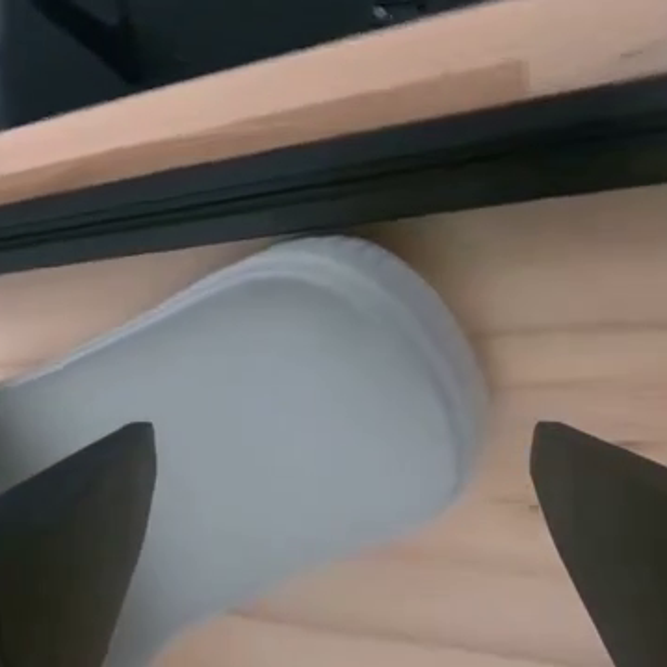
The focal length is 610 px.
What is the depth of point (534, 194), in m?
0.134
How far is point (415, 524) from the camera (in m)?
0.167
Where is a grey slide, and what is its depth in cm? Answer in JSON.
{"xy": [294, 372], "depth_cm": 16.7}
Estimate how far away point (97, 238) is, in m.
0.180
